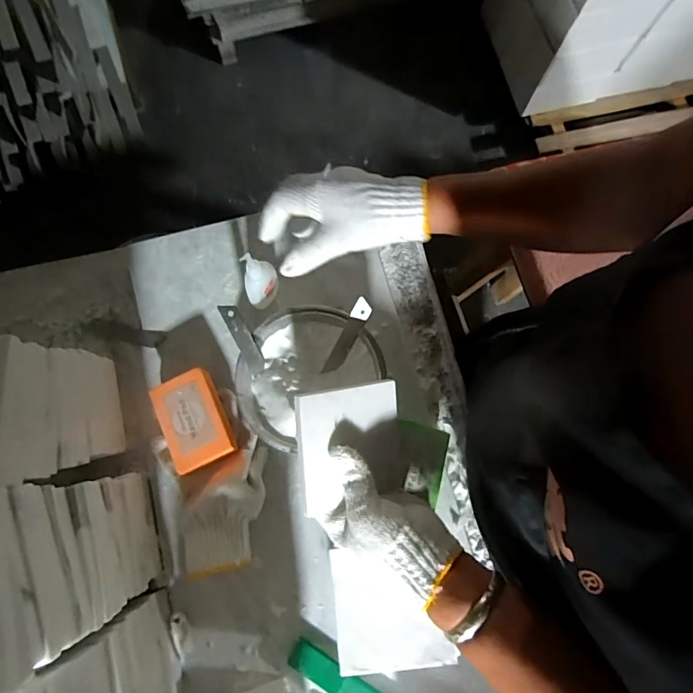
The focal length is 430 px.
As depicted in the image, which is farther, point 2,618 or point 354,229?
point 354,229

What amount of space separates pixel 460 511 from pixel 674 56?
150.0 cm

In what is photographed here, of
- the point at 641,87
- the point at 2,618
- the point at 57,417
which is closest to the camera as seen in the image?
the point at 2,618

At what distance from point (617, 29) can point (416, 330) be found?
3.801ft

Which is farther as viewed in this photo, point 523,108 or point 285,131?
point 285,131

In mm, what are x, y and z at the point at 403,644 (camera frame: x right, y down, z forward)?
(49, 256, 375)

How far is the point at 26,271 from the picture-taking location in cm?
49.8

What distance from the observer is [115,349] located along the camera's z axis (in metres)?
0.48

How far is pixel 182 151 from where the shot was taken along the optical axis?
1.37 metres

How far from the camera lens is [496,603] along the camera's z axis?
1.054 ft

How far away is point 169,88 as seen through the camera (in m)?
1.46

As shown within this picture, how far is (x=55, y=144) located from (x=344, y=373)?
123.4cm

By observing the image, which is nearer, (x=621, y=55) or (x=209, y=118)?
(x=621, y=55)

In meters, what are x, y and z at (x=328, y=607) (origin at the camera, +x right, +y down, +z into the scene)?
(-0.018, 0.257, 0.427)

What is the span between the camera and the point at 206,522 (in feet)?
1.34

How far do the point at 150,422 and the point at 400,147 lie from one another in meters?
1.39

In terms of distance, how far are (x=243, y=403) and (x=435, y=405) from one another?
206 millimetres

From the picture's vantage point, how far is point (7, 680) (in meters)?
0.21

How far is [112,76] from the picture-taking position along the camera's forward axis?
1.19 metres

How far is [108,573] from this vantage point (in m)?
0.33

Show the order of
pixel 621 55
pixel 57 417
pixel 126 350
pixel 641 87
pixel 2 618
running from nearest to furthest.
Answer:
pixel 2 618 → pixel 57 417 → pixel 126 350 → pixel 621 55 → pixel 641 87

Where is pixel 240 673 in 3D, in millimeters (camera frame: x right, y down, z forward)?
(-102, 312, 410)

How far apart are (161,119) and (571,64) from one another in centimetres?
126.0
